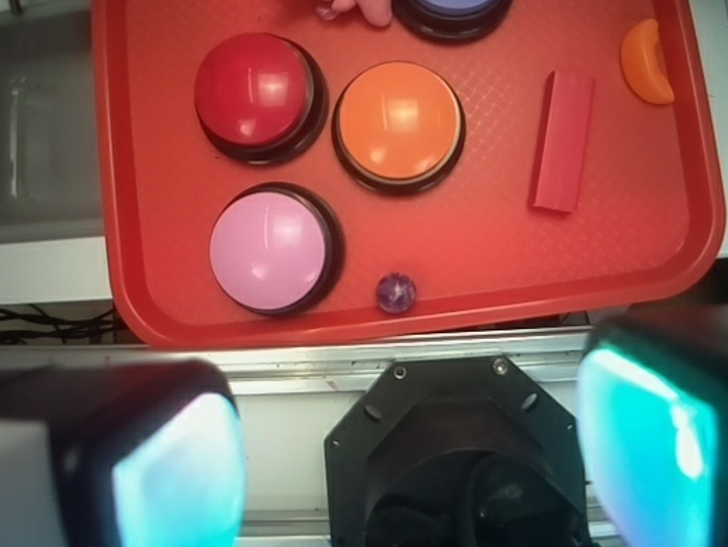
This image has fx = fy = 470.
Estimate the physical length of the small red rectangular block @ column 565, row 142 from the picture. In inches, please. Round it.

Probably 3 inches.

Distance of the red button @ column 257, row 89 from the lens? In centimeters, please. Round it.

I'd say 28 centimeters.

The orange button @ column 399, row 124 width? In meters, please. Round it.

Somewhere near 0.08 meters.

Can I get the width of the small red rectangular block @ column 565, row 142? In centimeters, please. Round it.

Around 3 centimeters, I'd say.

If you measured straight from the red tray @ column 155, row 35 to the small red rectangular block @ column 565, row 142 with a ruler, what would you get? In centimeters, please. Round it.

Best guess: 29 centimeters.

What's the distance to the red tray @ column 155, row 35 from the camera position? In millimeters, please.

316 millimeters or so.

